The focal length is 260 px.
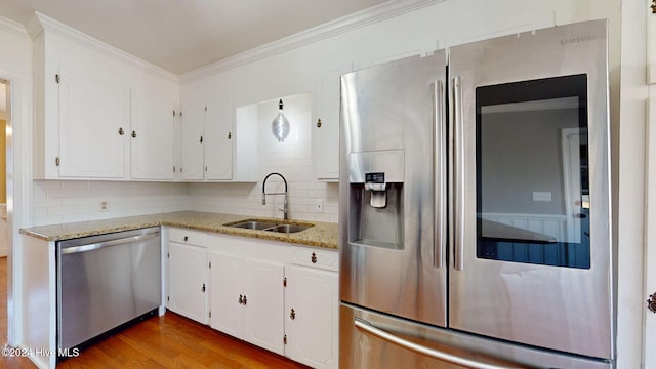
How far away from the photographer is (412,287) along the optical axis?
107cm

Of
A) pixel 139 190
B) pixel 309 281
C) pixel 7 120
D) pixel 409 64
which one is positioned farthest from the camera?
pixel 139 190

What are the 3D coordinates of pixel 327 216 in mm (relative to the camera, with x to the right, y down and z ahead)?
(-5, 284, 2320)

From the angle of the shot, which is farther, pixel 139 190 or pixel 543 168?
pixel 139 190

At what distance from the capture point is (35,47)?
2.01 meters

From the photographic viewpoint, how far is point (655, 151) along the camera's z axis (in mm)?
858

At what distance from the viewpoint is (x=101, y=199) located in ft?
8.21

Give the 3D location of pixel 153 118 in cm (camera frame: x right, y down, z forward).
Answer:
(-177, -67, 268)

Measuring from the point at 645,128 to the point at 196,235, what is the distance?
2.61 meters

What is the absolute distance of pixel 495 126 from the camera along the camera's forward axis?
96cm

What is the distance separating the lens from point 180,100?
2.94 meters

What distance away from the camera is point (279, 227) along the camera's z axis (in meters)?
2.41

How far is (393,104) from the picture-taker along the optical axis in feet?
3.67

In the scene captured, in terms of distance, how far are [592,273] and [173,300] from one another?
9.20 ft

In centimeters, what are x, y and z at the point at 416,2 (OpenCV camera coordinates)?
(56, -115, 167)

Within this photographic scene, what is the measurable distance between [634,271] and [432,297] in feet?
2.15

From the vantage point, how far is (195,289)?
7.25ft

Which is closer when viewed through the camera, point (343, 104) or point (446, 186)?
point (446, 186)

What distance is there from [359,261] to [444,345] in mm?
447

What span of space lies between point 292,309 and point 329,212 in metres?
0.85

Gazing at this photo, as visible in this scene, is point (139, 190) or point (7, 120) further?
point (139, 190)

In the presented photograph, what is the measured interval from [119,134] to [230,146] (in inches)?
38.0

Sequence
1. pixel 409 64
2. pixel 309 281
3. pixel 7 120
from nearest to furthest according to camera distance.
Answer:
pixel 409 64
pixel 309 281
pixel 7 120
